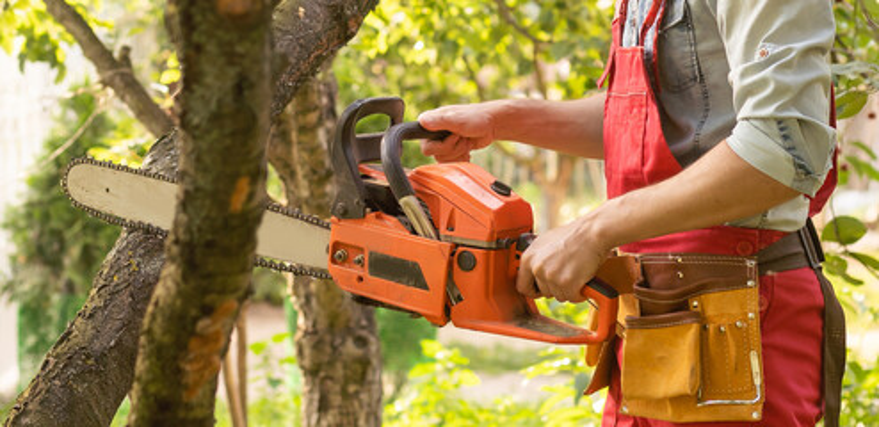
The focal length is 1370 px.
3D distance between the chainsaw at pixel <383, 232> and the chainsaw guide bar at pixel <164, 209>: 0.34 m
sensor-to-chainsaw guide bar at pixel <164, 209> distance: 2.04 m
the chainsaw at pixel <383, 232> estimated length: 0.80 m
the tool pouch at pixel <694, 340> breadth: 0.22 m
